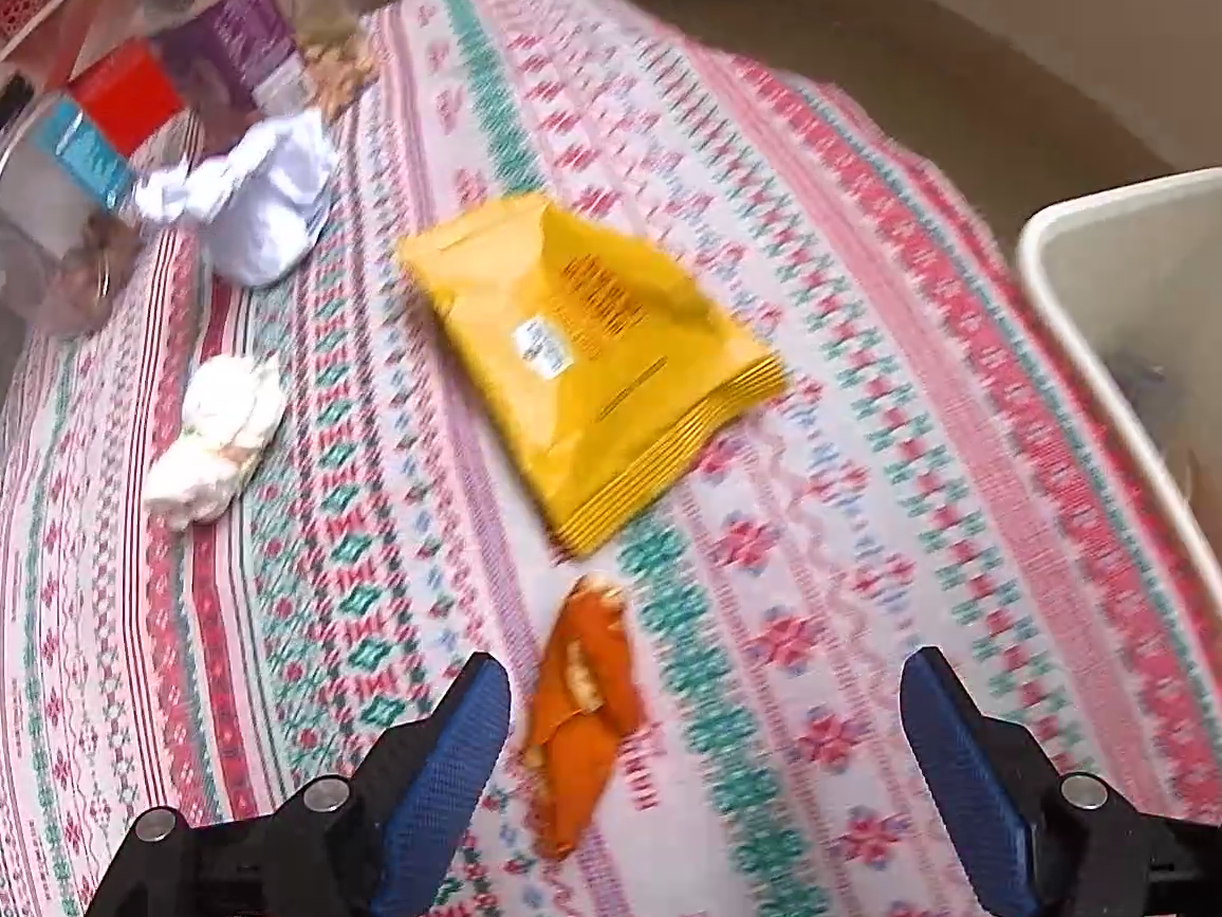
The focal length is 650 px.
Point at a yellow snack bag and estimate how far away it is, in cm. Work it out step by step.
Location: (593, 359)
Endpoints: (482, 404), (699, 284)
Size in pixels = sqrt((699 - 482)^2 + (404 - 284)^2) = 248 px
True size: about 7.3 cm
Distance = focal length * true size / size in pixels = 650 * 7.3 / 248 = 19.1 cm
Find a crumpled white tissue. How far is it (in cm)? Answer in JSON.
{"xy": [218, 443], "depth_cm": 17.8}
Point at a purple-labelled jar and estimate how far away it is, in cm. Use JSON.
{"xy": [244, 31], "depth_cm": 19.3}
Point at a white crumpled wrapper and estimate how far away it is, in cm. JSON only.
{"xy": [260, 195], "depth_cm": 21.2}
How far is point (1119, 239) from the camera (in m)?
0.238
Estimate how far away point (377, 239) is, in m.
0.239
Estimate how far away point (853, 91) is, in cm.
63.7
